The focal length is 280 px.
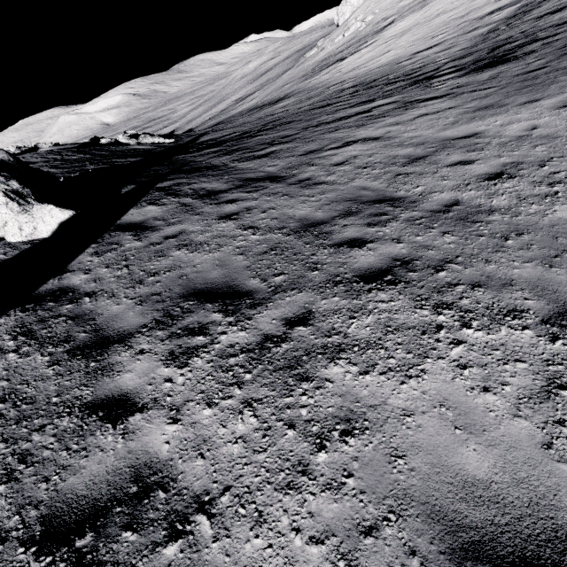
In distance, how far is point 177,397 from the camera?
3150mm

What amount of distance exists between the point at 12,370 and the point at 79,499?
89.6 inches

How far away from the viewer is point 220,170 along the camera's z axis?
10.9m

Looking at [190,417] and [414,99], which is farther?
[414,99]

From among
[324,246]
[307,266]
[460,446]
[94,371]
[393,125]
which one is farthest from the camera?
[393,125]

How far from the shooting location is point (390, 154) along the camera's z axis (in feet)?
27.3

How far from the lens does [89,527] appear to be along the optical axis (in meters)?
2.32

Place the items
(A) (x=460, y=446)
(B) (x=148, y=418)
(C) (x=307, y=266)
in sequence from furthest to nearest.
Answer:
1. (C) (x=307, y=266)
2. (B) (x=148, y=418)
3. (A) (x=460, y=446)

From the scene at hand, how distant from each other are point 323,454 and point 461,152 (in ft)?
26.1

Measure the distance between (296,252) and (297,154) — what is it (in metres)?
6.93

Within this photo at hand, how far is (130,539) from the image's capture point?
224cm

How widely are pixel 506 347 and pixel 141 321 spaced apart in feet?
15.1

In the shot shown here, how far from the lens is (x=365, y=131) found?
10773 millimetres

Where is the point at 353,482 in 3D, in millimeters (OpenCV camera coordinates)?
(565, 1617, 2305)

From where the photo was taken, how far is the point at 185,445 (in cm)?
275

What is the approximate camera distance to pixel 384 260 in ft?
14.5

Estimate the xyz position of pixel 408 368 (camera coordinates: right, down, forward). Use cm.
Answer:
(130, 89, 294)

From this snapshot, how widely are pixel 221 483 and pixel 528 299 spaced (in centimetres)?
384

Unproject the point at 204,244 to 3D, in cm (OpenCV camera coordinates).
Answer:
(-165, -82, 590)

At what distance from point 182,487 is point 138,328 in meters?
2.31

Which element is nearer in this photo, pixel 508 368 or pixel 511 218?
pixel 508 368

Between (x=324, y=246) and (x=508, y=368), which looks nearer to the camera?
(x=508, y=368)

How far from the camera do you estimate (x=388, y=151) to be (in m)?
8.52
